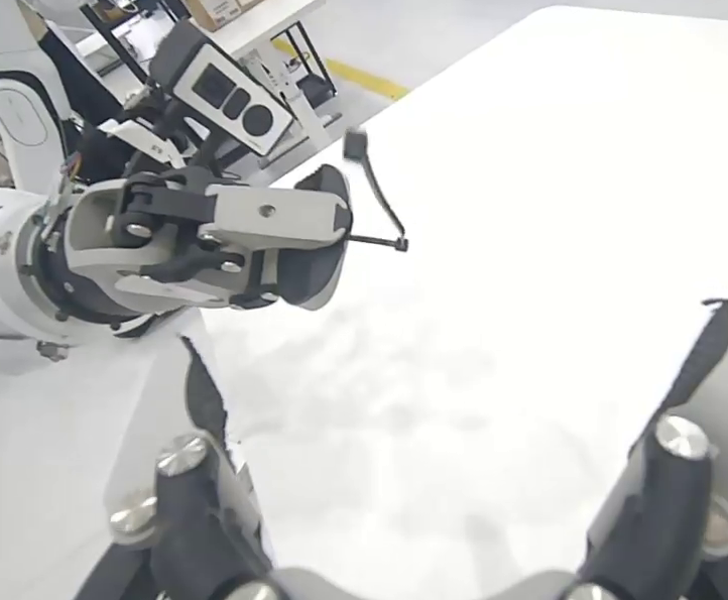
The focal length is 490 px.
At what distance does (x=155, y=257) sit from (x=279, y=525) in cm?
18.9

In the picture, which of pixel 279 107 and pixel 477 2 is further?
pixel 477 2

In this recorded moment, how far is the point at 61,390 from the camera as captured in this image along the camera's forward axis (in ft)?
6.212

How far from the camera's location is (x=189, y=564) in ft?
0.232

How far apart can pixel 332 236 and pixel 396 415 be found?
6.59 inches

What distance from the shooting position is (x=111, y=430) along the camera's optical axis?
5.261ft

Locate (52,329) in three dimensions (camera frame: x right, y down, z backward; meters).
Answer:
(-0.160, 0.016, -0.265)

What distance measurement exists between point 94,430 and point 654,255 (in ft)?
5.894

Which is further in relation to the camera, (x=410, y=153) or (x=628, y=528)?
(x=410, y=153)

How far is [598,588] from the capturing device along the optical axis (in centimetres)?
5.2

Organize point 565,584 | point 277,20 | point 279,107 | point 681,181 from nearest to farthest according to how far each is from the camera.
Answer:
point 565,584, point 279,107, point 681,181, point 277,20

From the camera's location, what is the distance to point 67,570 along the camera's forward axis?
4.316ft

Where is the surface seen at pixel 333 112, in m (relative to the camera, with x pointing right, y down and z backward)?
(-0.131, -1.005, -2.517)

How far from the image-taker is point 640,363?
242 millimetres

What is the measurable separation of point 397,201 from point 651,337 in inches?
10.90

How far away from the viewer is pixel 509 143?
43.8 centimetres

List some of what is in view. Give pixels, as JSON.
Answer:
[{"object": "zip tie", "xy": [382, 202]}]

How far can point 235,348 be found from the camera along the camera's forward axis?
0.427m
